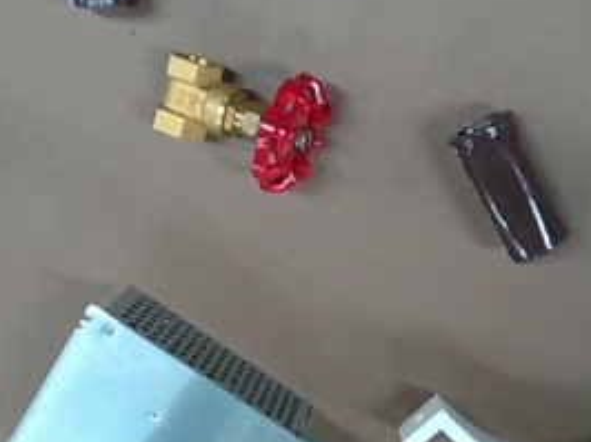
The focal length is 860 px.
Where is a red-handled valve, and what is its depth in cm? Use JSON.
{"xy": [289, 132], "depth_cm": 35.0}
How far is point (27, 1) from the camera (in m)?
0.390
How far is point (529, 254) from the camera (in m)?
0.373
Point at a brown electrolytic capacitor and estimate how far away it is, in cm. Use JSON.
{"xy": [532, 227], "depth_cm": 37.0}
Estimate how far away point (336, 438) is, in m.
0.434
